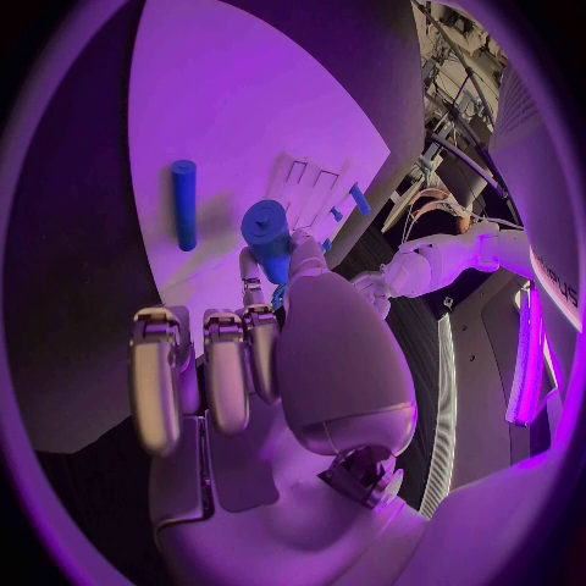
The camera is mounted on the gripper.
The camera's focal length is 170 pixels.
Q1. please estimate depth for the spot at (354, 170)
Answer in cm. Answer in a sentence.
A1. In this image, the depth of the spot at (354, 170) is roughly 21 centimetres.

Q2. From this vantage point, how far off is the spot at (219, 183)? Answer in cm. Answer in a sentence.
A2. The camera sees the spot at (219, 183) at a depth of 10 centimetres.

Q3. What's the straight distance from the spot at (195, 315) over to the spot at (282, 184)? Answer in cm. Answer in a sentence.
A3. The spot at (195, 315) and the spot at (282, 184) sit about 16 centimetres from each other.

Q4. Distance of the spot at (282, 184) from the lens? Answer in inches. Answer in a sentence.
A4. From where the picture was taken, the spot at (282, 184) is about 5 inches away.

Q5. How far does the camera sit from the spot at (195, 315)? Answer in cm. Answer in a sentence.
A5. From the viewpoint of this photo, the spot at (195, 315) is 18 centimetres away.

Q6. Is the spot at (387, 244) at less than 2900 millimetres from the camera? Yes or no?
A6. Yes.

